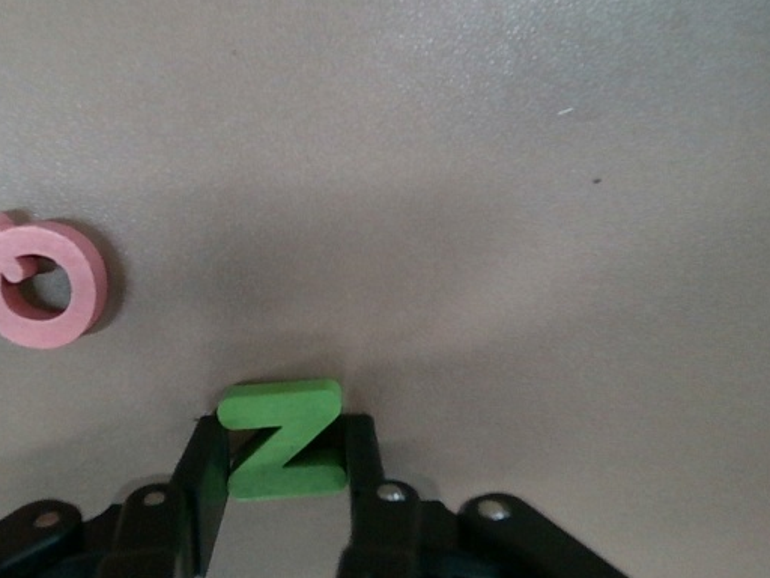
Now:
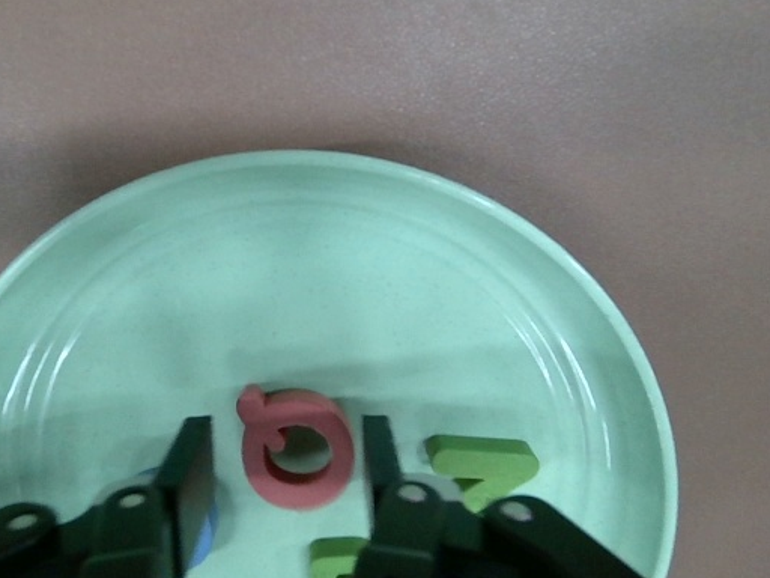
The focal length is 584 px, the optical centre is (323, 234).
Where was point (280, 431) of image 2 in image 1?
moved
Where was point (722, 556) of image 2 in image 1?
out of view
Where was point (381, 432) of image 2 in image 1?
on the gripper
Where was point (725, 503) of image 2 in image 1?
out of view
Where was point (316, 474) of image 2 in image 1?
moved
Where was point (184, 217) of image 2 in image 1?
out of view
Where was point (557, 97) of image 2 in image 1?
out of view
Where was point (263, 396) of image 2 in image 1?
moved
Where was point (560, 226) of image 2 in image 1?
out of view
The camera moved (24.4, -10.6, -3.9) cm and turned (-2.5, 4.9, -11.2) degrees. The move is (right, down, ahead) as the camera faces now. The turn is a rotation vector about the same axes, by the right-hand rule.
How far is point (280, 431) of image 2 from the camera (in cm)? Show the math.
Same point in image 1: it moved, so can't triangulate
Depth ~ 16.0 cm
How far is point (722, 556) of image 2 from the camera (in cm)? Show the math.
Same point in image 1: out of view, so can't triangulate
Depth ~ 18.1 cm
